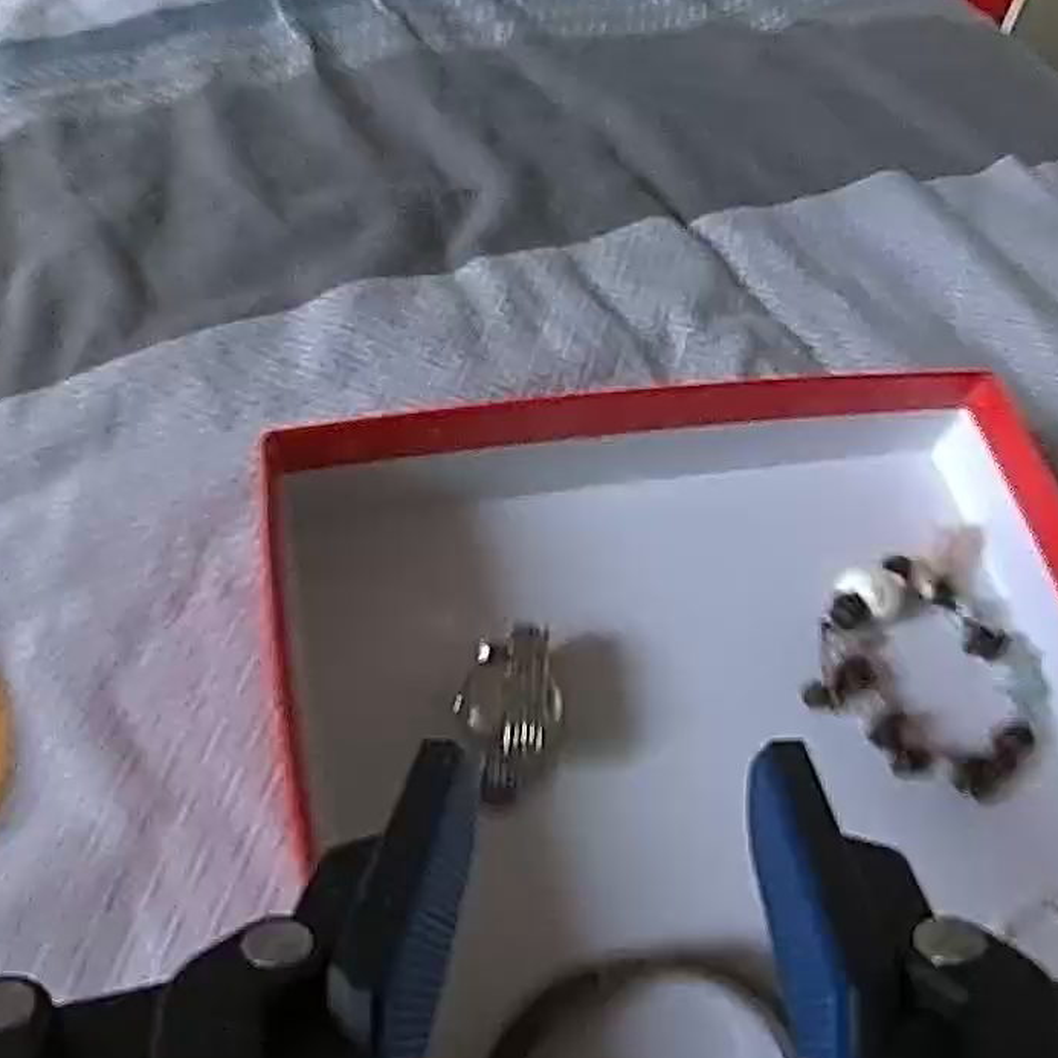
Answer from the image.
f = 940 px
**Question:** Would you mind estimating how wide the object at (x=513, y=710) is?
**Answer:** For the object at (x=513, y=710), the width is 1.0 inches.

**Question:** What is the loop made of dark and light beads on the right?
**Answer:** It looks like a beaded bracelet.

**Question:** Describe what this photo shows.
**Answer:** A gripper with black and blue fingers reaches over a shallow open container with a red rim and a white inside. A beaded loop, a small shiny metallic item and a partly visible round object are there. Wrinkled grey and pale fabric is spread out around it.

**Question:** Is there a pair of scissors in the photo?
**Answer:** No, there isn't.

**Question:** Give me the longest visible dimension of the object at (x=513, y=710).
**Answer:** At its longest, the object at (x=513, y=710) measures roughly 1.5 inches.

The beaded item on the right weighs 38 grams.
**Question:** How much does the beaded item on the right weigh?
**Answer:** It weighs 38 grams.

